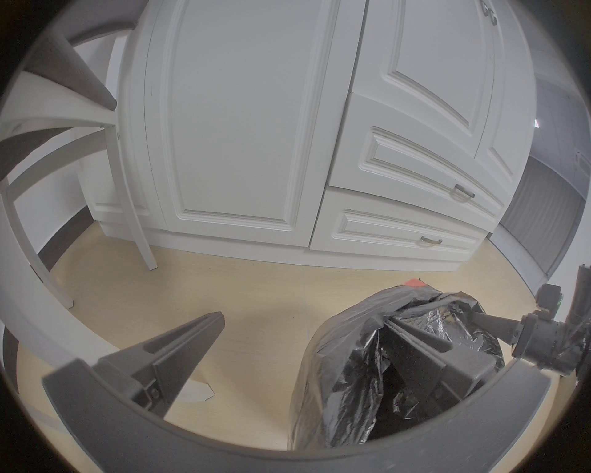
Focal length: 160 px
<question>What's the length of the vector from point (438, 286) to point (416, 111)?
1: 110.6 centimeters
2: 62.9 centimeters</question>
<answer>2</answer>
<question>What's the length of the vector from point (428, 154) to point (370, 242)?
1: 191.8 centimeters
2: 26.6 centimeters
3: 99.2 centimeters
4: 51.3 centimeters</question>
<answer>2</answer>
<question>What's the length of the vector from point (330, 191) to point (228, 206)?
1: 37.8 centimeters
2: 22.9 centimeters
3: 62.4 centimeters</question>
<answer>2</answer>
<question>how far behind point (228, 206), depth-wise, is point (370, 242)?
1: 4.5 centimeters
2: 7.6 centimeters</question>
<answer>2</answer>
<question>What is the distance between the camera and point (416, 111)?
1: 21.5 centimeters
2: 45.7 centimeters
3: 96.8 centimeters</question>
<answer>1</answer>
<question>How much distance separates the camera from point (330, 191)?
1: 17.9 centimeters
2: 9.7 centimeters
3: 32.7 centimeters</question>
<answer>3</answer>
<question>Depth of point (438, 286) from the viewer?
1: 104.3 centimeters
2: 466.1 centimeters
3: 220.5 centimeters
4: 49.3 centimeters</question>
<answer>4</answer>
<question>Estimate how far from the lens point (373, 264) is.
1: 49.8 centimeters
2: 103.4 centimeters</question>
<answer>1</answer>
